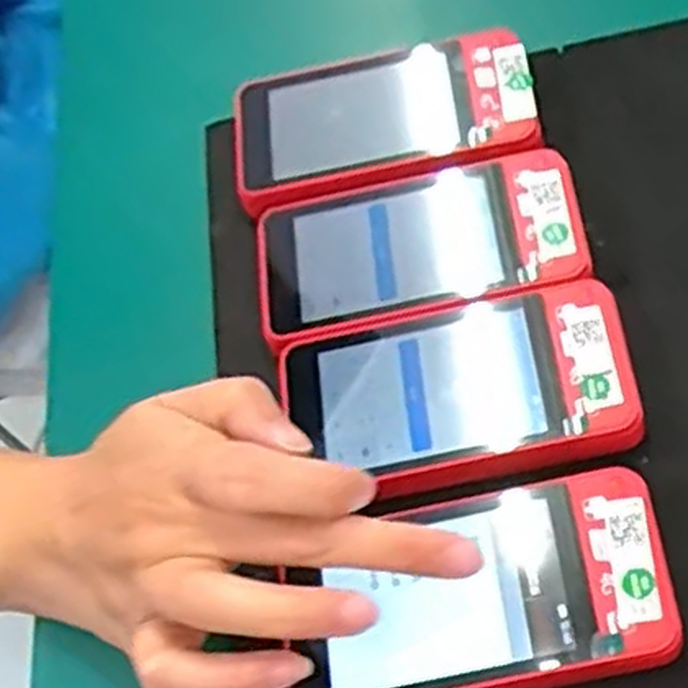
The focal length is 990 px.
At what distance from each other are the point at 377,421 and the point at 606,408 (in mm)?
76

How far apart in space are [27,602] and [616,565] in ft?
0.62

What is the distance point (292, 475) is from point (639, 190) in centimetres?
20.0

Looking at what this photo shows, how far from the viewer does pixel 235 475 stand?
26.2cm

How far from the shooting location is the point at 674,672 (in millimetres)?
276

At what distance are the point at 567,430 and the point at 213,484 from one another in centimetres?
11.6

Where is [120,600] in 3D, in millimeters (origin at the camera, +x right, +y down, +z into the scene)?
(-63, 74, 294)

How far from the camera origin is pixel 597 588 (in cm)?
28.1

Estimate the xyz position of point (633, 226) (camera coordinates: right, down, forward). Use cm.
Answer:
(11.1, -4.5, 37.7)

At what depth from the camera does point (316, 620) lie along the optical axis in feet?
0.84

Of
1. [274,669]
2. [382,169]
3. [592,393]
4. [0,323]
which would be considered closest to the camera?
[274,669]

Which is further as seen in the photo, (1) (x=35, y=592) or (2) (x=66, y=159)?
(2) (x=66, y=159)

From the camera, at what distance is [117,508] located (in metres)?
0.30

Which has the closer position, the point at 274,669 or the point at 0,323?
the point at 274,669

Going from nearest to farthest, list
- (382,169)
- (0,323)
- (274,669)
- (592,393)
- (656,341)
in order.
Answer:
1. (274,669)
2. (592,393)
3. (656,341)
4. (382,169)
5. (0,323)

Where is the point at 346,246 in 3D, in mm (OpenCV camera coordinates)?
(2, -35, 375)

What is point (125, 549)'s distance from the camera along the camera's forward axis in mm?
289

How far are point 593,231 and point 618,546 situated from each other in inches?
5.39

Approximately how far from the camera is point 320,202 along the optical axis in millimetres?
392

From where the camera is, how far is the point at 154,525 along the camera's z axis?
0.28 m

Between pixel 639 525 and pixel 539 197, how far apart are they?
132 millimetres

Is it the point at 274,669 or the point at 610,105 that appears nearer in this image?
the point at 274,669

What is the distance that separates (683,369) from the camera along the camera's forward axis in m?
0.34
